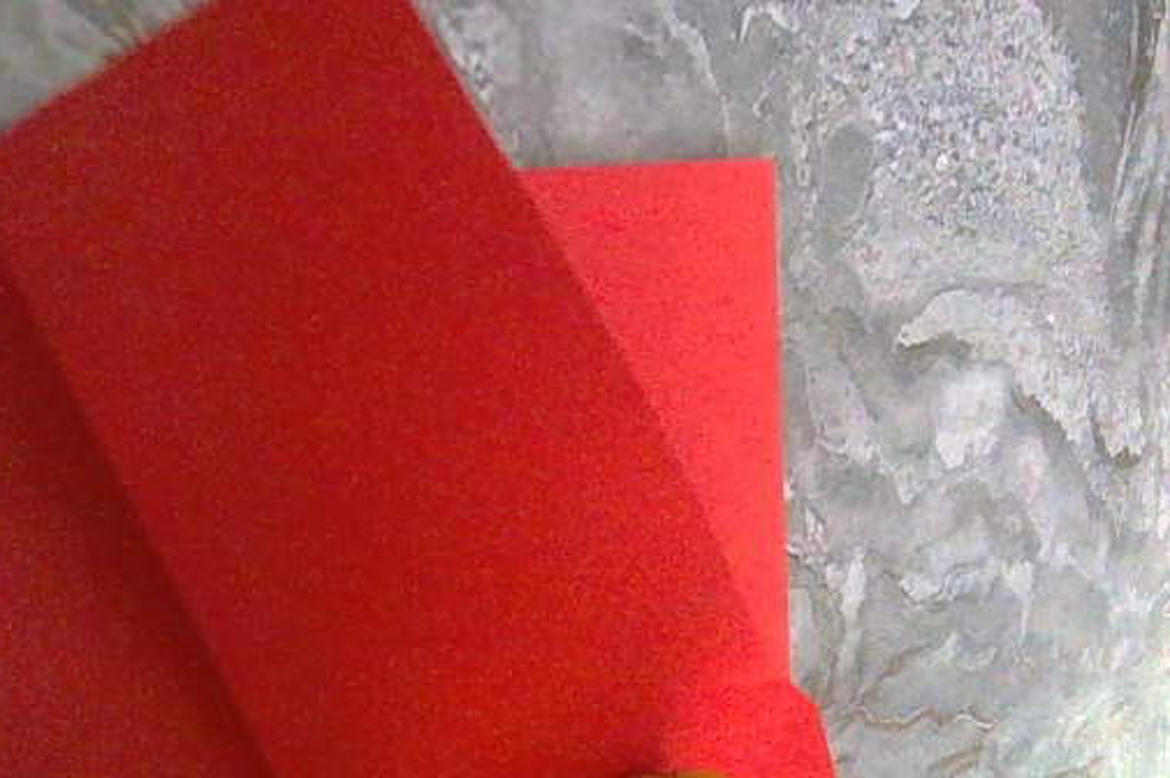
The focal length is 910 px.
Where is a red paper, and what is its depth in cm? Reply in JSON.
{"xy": [406, 480], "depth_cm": 6.3}
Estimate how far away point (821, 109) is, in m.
0.098
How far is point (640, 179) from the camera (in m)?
0.080
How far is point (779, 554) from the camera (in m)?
0.106
